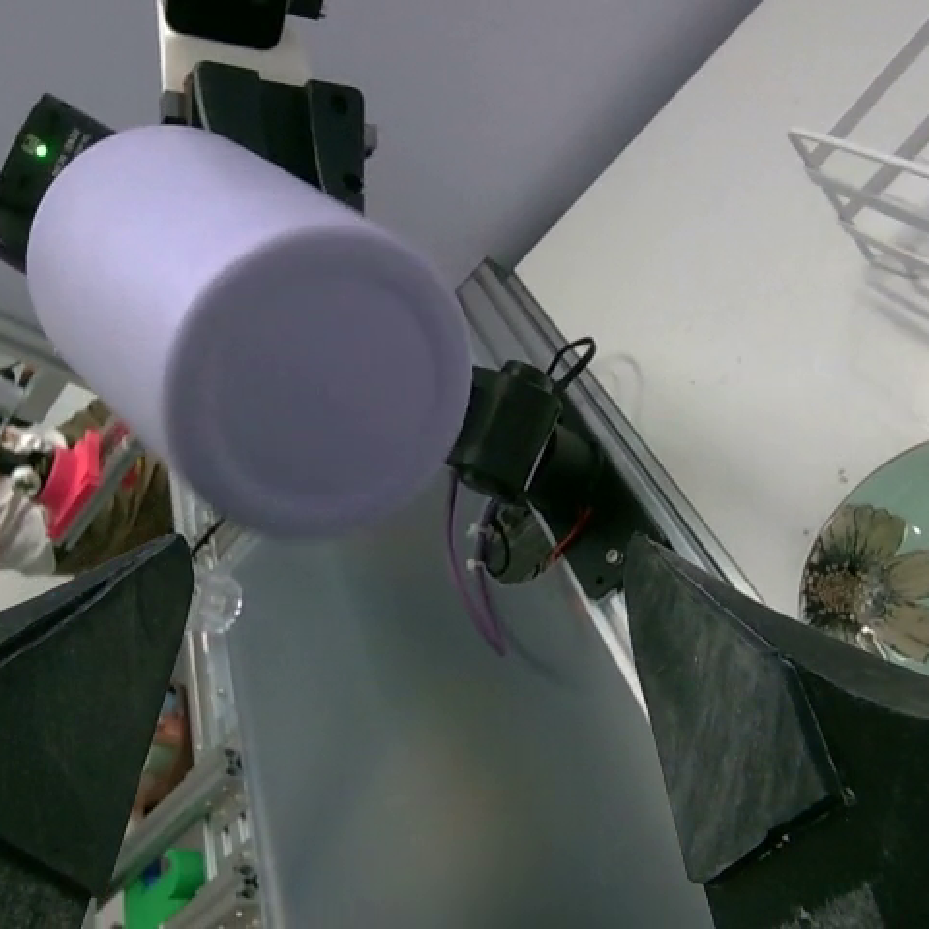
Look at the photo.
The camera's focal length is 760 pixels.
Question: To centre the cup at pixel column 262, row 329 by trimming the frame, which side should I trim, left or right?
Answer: right

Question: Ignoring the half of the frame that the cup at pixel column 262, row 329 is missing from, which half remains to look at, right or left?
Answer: left

